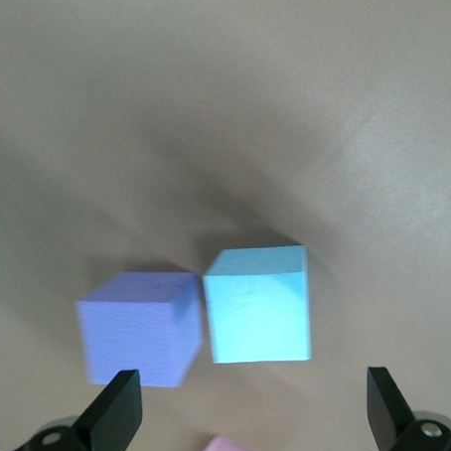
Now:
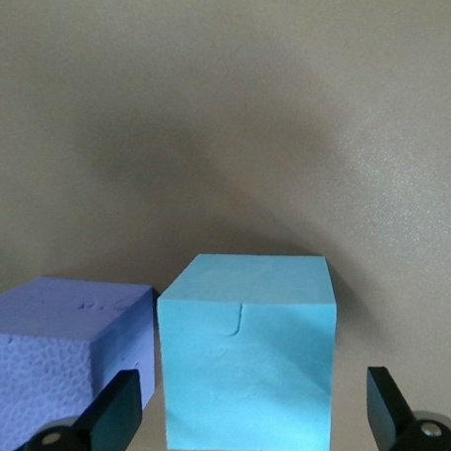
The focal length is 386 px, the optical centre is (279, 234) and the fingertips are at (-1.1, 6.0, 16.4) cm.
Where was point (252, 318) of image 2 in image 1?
[258, 283]
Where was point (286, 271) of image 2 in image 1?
[279, 256]
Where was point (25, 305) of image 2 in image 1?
[121, 287]
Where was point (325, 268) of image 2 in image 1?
[304, 252]
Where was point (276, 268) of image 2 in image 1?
[272, 254]
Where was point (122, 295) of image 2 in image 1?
[179, 279]
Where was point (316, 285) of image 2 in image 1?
[297, 262]
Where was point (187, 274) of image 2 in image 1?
[217, 261]
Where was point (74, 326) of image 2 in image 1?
[155, 296]
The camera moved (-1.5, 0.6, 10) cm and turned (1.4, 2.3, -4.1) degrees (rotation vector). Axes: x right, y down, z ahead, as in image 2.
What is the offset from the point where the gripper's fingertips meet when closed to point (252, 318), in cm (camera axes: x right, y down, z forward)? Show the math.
Match in image 1: (258, 283)
Lens distortion: small
Corrected for the turn = (258, 283) rotated by (-1.4, -2.3, 4.1) degrees = (239, 291)
Disparity in y = 291 - 318 = -27 px
Pixels from centre = 291 - 234 = 57 px
Depth = (focal length × move down - pixels from centre × move ahead) / disparity = (386 × 0.6 - 57 × 10) / (-27) = (231.6 - 570) / (-27) = -338.4 / (-27) = 12.5 cm
Right of the camera = (x - centre x) × depth / focal length = (252 - 279) × 12.5 / 386 = -0.9 cm
Down from the camera = (y - centre y) × depth / focal length = (318 - 234) × 12.5 / 386 = 2.7 cm
Offset = (right, down, depth) - fingertips = (-0.9, 2.7, 12.5) - (-1.1, 6.0, 16.4) = (0.2, -3.3, -3.9) cm
Between the fingers? no
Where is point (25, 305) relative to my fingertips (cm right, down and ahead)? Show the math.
Match in image 1: (121, 287)
Lens distortion: small
Corrected for the turn = (121, 287) rotated by (-1.4, -2.3, 4.1) degrees = (98, 285)
Disparity in x = 98 - 25 = 73 px
Pixels from centre = 98 - 279 = -181 px
Depth = (focal length × move right - pixels from centre × move ahead) / disparity = (386 × (-1.5) - (-181) × 10) / 73 = (-579 - (-1810)) / 73 = 1231 / 73 = 16.9 cm
Right of the camera = (x - centre x) × depth / focal length = (25 - 279) × 16.9 / 386 = -11.1 cm
Down from the camera = (y - centre y) × depth / focal length = (305 - 234) × 16.9 / 386 = 3.1 cm
Offset = (right, down, depth) - fingertips = (-11.1, 3.1, 16.9) - (-1.1, 6.0, 16.4) = (-10.0, -2.9, 0.5) cm
Between the fingers? no
